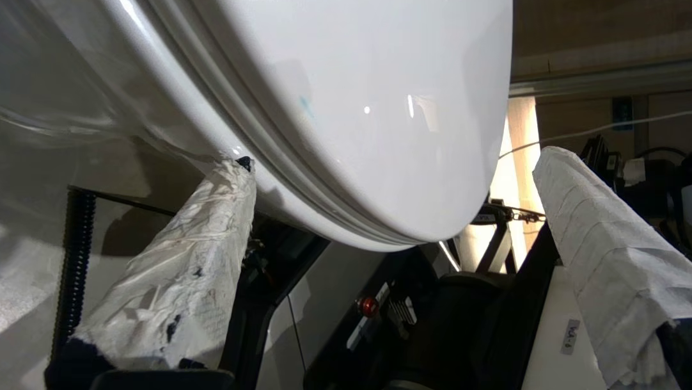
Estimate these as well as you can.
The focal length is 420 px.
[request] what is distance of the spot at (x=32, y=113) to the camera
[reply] 46.6 cm
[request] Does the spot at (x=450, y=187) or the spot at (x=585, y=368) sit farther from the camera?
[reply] The spot at (x=585, y=368)
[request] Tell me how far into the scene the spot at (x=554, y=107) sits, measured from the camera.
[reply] 126.5 cm
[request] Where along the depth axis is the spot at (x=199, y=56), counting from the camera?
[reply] 14.4 cm
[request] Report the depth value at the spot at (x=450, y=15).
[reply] 26.7 cm
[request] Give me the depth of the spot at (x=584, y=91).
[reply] 118.9 cm
